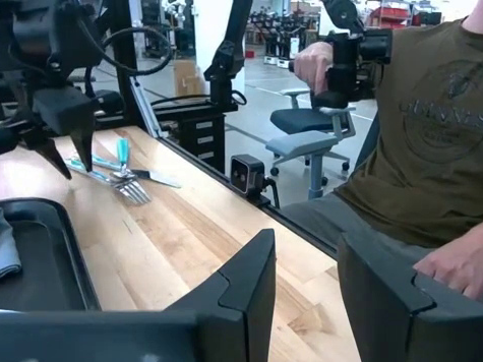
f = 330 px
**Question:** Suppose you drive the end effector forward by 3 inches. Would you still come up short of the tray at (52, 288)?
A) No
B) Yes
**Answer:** B)

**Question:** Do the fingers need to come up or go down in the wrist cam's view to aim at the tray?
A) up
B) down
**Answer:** B)

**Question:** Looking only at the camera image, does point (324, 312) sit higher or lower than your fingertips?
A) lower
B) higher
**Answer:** A)

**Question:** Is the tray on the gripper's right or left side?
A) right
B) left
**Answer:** B)

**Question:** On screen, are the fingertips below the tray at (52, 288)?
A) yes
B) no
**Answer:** B)

